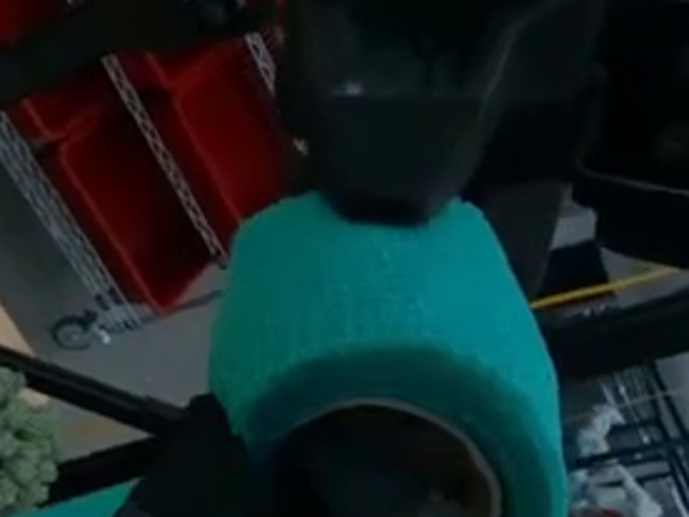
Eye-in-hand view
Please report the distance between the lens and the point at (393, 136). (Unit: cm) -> Maybe 14.6 cm.
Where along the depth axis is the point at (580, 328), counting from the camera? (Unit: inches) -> Roughly 25.0 in from the viewpoint.
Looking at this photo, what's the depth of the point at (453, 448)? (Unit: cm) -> 10.0 cm from the camera.
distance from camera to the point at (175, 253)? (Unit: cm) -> That's 227.3 cm.
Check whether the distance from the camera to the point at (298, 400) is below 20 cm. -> Yes
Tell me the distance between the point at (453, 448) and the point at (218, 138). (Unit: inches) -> ~79.4 in
